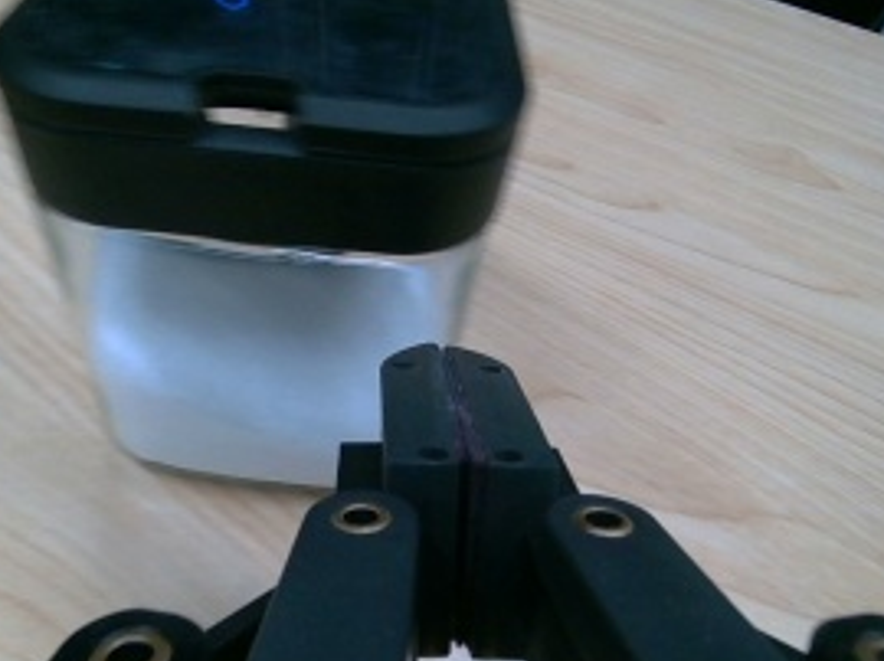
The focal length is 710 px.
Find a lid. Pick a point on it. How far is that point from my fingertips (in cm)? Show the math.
Where the fingertips would meet: pixel (437, 437), depth ≈ 11.2 cm
Lid: pixel (250, 103), depth ≈ 8.8 cm
Ahead = object depth - fingertip depth = 8.8 - 11.2 = -2.4 cm
Right of the fingertips ≈ -2.5 cm
Down from the fingertips ≈ -4.3 cm
Total distance = sqrt(ahead^2 + right^2 + down^2) = sqrt((-2.4)^2 + (-2.5)^2 + (-4.3)^2) = 5.5 cm
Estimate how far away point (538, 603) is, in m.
0.08
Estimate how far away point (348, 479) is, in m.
0.09
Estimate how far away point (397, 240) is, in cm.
9.7
